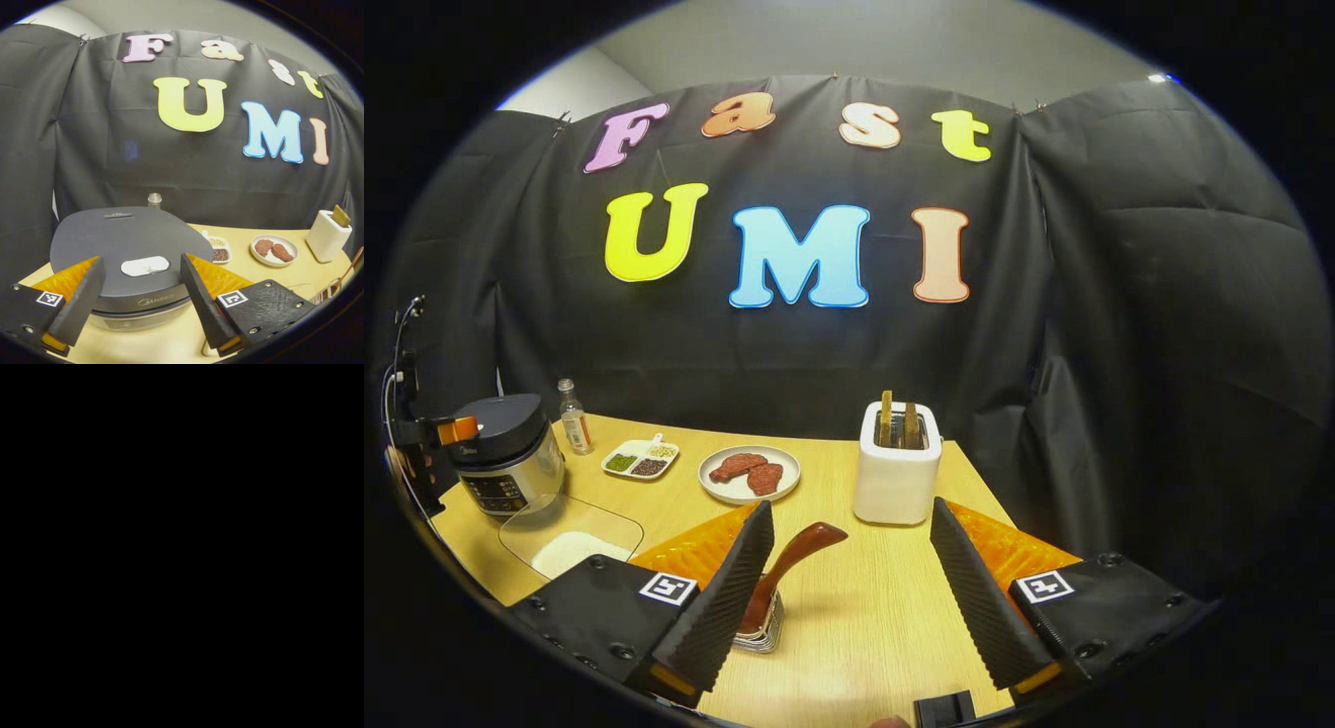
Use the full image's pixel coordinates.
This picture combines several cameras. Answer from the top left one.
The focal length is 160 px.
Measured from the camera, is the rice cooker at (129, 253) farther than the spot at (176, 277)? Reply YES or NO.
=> YES.
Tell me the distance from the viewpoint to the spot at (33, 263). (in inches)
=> It's roughly 18.2in from the lens.
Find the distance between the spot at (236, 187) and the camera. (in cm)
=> 73.4cm from the camera.
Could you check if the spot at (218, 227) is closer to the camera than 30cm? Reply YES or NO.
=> NO.
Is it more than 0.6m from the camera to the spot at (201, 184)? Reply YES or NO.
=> YES.
